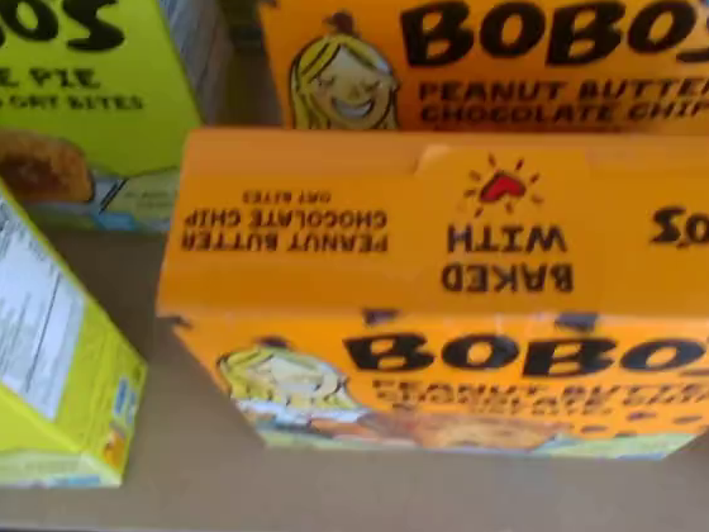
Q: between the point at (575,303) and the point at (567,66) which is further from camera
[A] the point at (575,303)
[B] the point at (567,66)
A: [B] the point at (567,66)
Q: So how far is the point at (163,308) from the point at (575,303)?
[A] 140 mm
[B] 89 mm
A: [B] 89 mm
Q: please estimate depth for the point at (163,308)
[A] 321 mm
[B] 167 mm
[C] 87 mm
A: [B] 167 mm
